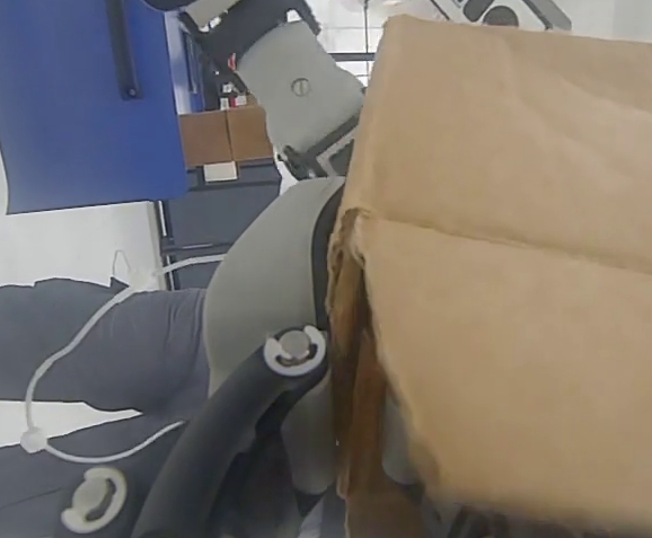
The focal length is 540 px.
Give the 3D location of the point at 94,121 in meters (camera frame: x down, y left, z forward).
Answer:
(-0.187, 0.293, 0.686)

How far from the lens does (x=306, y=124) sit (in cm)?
23.5

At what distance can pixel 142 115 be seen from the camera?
0.703 metres

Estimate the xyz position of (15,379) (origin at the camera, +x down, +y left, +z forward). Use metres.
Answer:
(0.184, 0.520, 0.936)

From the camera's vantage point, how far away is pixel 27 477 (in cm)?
86.8

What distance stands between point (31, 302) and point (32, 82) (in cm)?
44.0

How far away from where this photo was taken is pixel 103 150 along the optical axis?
70.4 centimetres

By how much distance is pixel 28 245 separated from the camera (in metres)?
2.290

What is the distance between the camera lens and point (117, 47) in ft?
2.148

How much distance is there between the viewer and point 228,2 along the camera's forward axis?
0.705 ft

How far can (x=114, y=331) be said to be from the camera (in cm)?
93.1

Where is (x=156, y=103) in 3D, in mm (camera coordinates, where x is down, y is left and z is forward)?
(-216, 221, 703)

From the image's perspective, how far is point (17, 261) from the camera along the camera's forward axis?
216.5 cm
